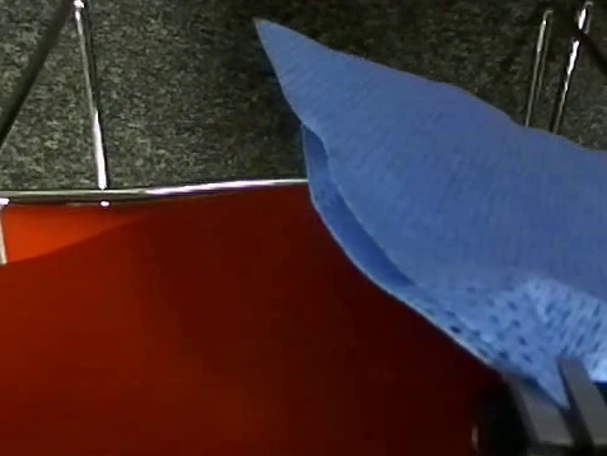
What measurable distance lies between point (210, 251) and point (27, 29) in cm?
60.5

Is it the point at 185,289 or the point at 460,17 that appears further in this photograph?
the point at 460,17

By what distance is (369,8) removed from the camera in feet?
2.985

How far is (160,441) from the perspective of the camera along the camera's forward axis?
0.251 meters

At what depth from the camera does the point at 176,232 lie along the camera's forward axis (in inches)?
16.74

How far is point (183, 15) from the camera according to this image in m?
0.908

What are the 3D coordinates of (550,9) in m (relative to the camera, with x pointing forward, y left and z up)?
(0.913, -0.258, 0.226)

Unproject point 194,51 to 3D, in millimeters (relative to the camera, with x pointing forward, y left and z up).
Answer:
(925, 110, 179)

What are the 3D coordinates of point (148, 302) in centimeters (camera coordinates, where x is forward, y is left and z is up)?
(35.8, 6.2, -3.1)

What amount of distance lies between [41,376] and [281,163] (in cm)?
67.5

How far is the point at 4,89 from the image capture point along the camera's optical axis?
3.070ft

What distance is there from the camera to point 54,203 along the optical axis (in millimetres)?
546

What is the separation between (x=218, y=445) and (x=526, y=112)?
0.795 metres

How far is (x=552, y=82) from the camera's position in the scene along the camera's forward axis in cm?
95.0

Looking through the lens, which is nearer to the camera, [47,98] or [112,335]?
[112,335]

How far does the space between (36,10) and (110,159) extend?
0.544 feet

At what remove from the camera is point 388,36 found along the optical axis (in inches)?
36.40

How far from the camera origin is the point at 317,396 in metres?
0.252

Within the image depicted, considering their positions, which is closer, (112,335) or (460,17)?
(112,335)

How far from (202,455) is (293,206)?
0.625ft

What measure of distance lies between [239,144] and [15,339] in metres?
0.621
